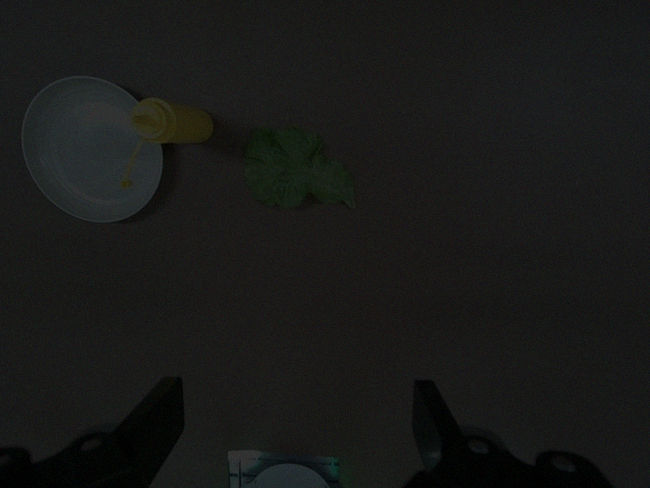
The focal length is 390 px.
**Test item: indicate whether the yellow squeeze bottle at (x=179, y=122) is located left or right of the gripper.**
left

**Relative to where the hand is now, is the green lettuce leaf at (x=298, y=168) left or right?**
left

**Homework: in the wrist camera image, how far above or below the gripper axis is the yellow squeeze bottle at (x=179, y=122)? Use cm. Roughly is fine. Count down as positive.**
-16

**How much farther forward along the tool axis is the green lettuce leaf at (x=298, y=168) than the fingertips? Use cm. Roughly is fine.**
40

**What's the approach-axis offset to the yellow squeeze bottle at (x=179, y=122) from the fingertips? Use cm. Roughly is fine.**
29

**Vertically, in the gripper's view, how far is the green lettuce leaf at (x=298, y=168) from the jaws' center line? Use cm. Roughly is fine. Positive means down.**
-12

